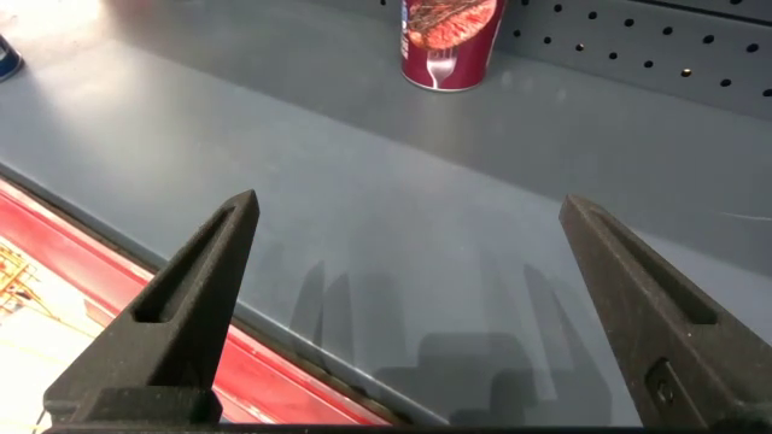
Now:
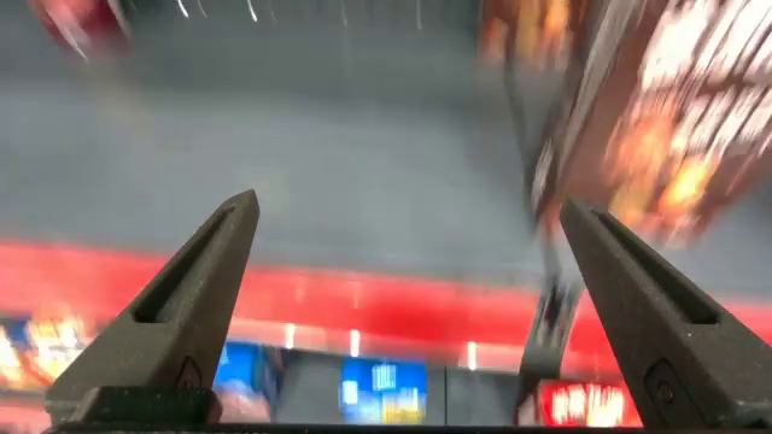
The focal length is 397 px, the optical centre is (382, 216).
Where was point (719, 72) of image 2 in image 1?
out of view
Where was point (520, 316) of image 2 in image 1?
out of view
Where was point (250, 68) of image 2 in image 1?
[653, 173]
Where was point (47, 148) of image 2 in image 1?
[427, 254]
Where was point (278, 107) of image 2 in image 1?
[728, 264]
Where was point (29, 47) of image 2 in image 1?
[371, 81]
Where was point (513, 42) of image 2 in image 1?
out of view
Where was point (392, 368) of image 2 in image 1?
out of view
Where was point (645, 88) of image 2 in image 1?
out of view
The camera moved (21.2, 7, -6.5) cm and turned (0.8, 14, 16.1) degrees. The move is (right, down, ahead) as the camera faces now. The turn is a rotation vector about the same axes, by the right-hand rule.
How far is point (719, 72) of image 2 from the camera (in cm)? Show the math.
Match in image 1: out of view, so can't triangulate
Depth by eye ≈ 14.8 cm
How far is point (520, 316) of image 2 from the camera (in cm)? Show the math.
Match in image 1: out of view, so can't triangulate
Depth by eye ≈ 20.8 cm
